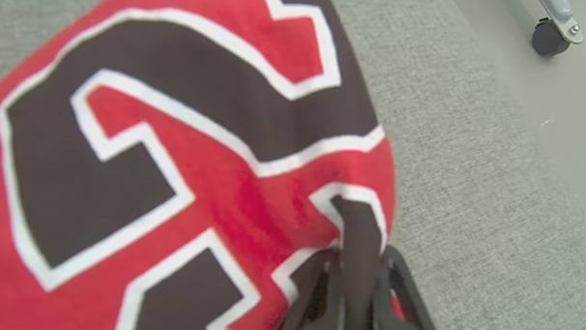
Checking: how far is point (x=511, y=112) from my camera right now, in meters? 0.243 meters
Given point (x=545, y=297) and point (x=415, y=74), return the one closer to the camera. point (x=545, y=297)
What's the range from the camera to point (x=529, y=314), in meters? 0.190 meters
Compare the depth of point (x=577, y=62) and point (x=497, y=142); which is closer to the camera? point (x=497, y=142)
